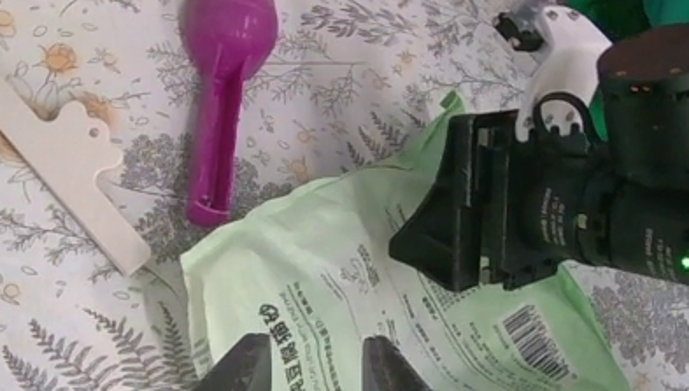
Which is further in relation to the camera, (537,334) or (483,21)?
(483,21)

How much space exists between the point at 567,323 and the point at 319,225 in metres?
0.204

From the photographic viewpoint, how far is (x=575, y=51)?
40.0 centimetres

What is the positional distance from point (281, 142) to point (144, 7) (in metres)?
0.124

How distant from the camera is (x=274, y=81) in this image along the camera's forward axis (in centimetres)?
53.0

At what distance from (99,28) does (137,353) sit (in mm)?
204

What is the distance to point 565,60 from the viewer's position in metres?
0.399

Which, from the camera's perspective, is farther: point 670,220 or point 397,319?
point 397,319

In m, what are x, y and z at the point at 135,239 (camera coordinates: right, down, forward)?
(-0.119, 0.025, 0.424)

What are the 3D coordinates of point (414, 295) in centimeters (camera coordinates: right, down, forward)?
(4.8, 7.0, 52.3)

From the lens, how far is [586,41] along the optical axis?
1.329ft

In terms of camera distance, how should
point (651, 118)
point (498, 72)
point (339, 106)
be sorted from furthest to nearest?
point (498, 72) → point (339, 106) → point (651, 118)

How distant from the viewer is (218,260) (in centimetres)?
43.0

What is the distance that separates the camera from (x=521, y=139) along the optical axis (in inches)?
16.20

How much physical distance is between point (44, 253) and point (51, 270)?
1.0 centimetres

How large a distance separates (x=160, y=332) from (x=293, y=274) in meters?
0.091

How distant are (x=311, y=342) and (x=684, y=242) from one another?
228mm

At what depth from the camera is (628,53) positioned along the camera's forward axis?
0.331 m

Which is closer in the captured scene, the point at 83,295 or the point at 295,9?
the point at 83,295

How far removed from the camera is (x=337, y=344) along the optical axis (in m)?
0.480

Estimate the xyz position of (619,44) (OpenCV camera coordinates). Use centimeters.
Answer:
(12.1, -6.6, 34.0)

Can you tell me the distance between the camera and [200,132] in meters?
0.460

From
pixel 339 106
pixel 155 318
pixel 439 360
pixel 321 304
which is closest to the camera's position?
pixel 155 318
